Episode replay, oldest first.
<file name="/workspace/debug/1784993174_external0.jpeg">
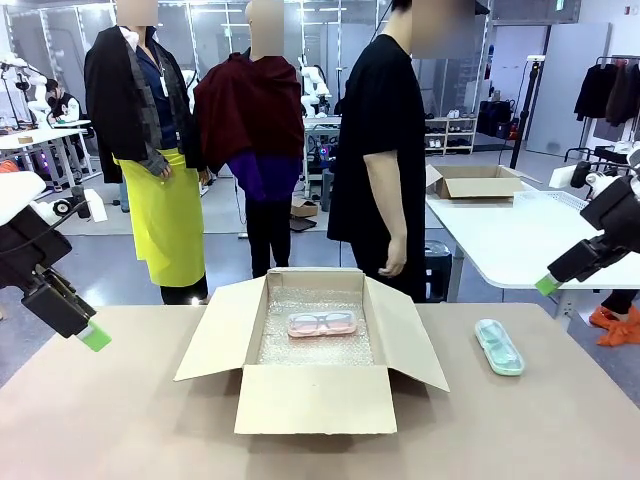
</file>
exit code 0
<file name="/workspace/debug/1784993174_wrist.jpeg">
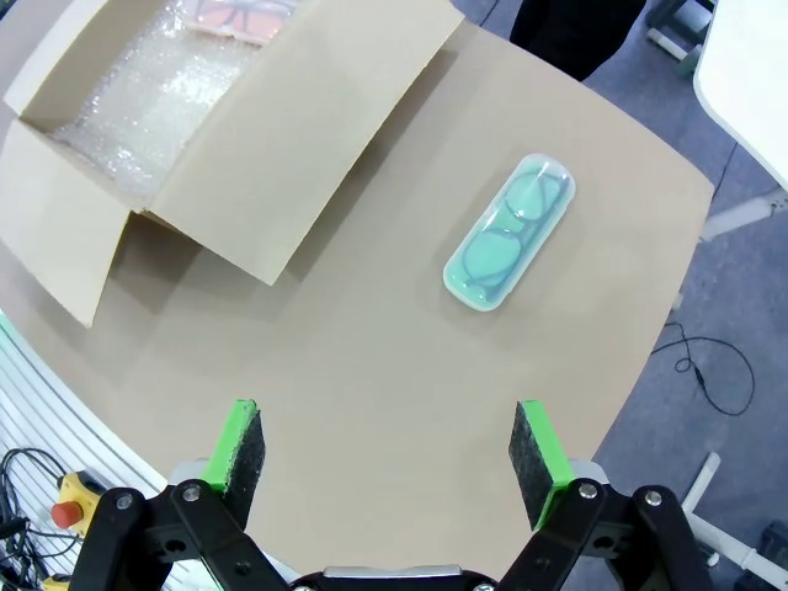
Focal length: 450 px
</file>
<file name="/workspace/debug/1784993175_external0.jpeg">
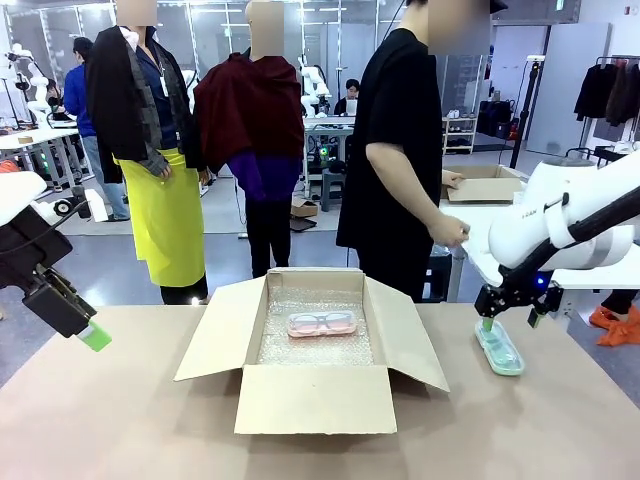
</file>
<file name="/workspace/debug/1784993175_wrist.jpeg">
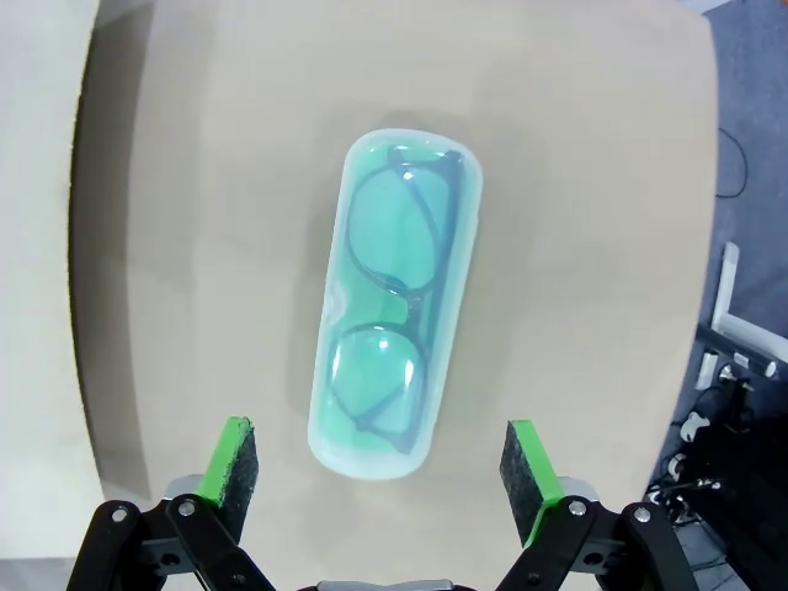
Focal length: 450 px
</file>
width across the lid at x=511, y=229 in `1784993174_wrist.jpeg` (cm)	6.2
